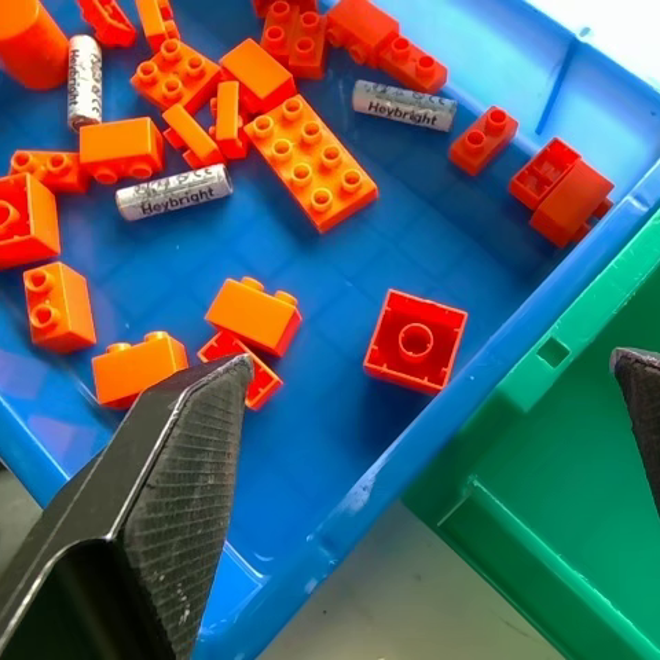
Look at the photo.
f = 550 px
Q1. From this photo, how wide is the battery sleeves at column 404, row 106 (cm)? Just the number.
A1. 1.4

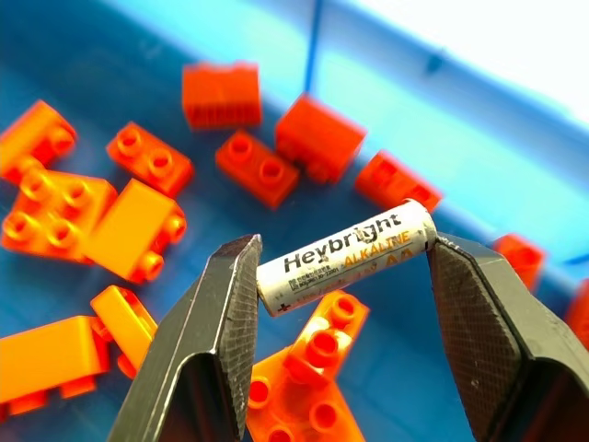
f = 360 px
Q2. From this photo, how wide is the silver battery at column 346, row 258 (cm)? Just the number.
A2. 1.3

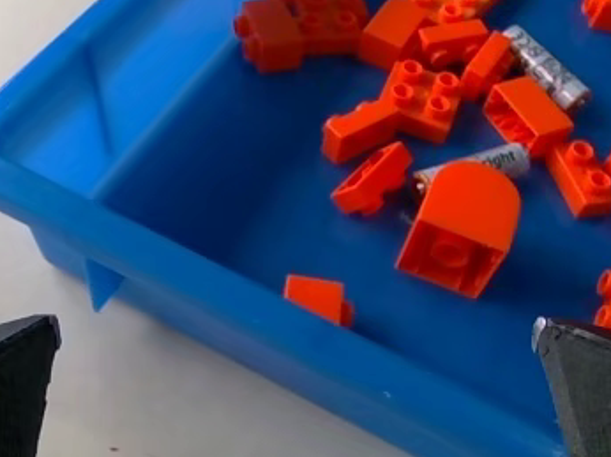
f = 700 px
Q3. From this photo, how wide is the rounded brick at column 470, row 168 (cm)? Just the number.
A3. 3.0

